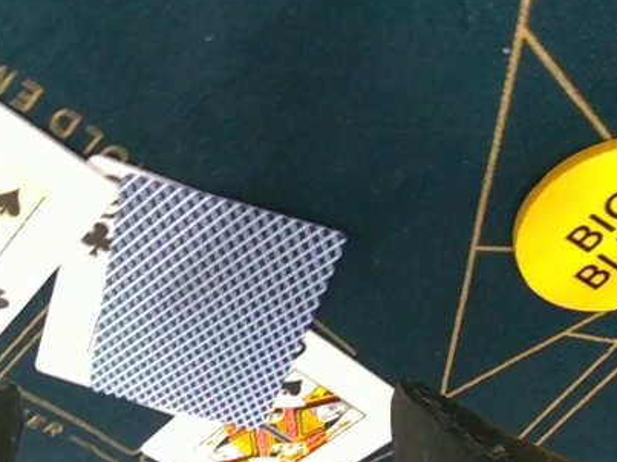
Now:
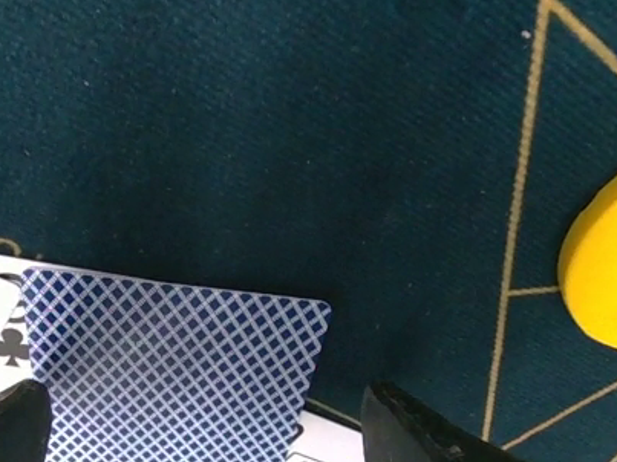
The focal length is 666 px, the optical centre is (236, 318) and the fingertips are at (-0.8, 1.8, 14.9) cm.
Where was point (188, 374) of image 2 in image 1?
[227, 282]
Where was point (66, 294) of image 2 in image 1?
[152, 199]
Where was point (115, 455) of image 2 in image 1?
[152, 351]
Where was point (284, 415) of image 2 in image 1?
[293, 330]
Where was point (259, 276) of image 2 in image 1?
[297, 205]
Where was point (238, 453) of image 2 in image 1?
[250, 363]
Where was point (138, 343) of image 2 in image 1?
[195, 249]
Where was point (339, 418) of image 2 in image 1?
[336, 342]
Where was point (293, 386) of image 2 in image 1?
[305, 304]
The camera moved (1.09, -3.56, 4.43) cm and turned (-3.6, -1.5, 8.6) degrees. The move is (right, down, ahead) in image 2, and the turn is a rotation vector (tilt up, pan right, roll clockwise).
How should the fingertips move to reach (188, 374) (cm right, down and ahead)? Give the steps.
Same point in image 1: (227, 282)
Lens distortion: small
Corrected for the turn = (227, 282) rotated by (3.6, 1.5, -8.6) degrees = (236, 240)
Disparity in y = 240 − 374 = -134 px
Pixels from centre = 240 − 318 = -78 px
Depth = (focal length × move down − pixels from centre × move ahead) / disparity = (666 × (-3.56) − (-78) × 4.43) / (-134) = (-2370.96 − (-345.54)) / (-134) = -2025.42 / (-134) = 15.1 cm
Right of the camera = (x − centre x) × depth / focal length = (188 − 236) × 15.1 / 666 = -1.1 cm
Down from the camera = (y − centre y) × depth / focal length = (374 − 318) × 15.1 / 666 = 1.3 cm
Offset = (right, down, depth) − fingertips = (-1.1, 1.3, 15.1) − (-0.8, 1.8, 14.9) = (-0.3, -0.5, 0.2) cm
Between the fingers? yes
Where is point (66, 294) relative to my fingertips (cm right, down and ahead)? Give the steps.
Same point in image 1: (152, 199)
Lens distortion: small
Corrected for the turn = (152, 199) rotated by (3.6, 1.5, -8.6) degrees = (149, 169)
Disparity in y = 169 − 294 = -125 px
Pixels from centre = 169 − 318 = -149 px
Depth = (focal length × move down − pixels from centre × move ahead) / disparity = (666 × (-3.56) − (-149) × 4.43) / (-125) = (-2370.96 − (-660.07)) / (-125) = -1710.89 / (-125) = 13.7 cm
Right of the camera = (x − centre x) × depth / focal length = (66 − 236) × 13.7 / 666 = -3.5 cm
Down from the camera = (y − centre y) × depth / focal length = (294 − 318) × 13.7 / 666 = -0.5 cm
Offset = (right, down, depth) − fingertips = (-3.5, -0.5, 13.7) − (-0.8, 1.8, 14.9) = (-2.7, -2.3, -1.2) cm
Between the fingers? no
